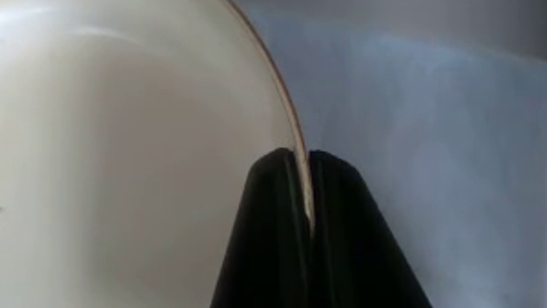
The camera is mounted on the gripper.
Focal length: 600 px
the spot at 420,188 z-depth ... 0.73 metres
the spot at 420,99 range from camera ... 0.73 metres
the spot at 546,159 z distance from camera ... 0.70 metres
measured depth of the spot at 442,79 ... 0.73 metres
